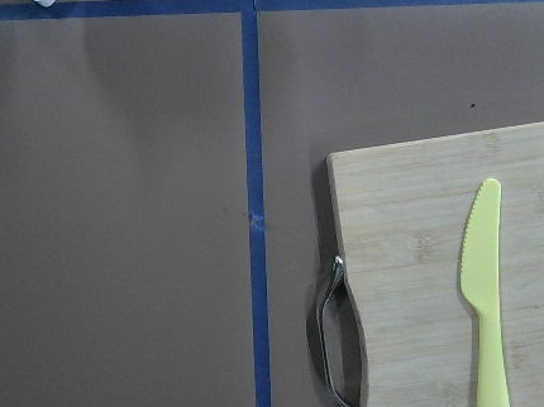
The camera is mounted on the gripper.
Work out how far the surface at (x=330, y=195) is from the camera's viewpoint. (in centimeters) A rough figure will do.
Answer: 36 cm
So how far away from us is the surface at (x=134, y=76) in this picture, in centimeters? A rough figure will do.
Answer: 36 cm
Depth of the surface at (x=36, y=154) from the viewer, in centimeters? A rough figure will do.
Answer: 36 cm
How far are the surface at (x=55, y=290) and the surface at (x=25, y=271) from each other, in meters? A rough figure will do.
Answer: 0.02 m
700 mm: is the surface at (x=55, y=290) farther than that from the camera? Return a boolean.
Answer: False
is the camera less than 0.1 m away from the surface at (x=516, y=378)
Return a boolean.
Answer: False
